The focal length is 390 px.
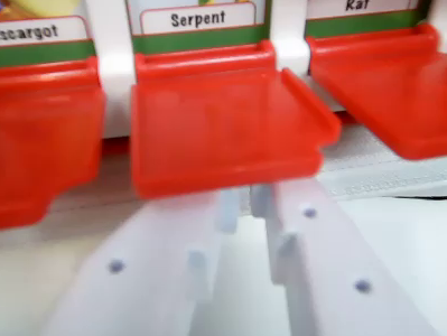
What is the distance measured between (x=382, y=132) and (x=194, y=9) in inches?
1.54

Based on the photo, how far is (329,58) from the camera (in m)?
0.072

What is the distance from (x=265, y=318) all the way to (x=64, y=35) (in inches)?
3.07

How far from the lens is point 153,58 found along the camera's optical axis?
0.230 ft

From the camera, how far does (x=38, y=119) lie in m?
0.059

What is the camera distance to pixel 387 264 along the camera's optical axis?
106 millimetres

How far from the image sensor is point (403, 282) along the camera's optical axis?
10.6 centimetres

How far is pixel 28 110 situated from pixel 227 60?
1.40 inches

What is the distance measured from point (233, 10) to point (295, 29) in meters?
0.012

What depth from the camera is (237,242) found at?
0.101m

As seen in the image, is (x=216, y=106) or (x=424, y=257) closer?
(x=216, y=106)

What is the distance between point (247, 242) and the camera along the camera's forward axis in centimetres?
10.1

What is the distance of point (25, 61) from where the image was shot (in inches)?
2.77

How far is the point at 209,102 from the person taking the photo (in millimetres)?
62

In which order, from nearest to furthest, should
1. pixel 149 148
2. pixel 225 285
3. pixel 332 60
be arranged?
pixel 149 148
pixel 332 60
pixel 225 285

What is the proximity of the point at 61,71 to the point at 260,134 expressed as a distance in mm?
38

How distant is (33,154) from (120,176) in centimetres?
3.2

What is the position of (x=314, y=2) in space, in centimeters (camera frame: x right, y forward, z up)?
(1.8, 7.3, 3.2)

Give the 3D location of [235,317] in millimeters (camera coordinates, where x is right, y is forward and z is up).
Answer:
(3, 98, -35)

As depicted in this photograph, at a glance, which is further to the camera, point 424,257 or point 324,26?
point 424,257

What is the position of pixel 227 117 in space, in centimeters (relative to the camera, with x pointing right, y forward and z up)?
(0.1, 5.8, 0.8)

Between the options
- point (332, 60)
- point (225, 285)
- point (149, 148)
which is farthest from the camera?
point (225, 285)
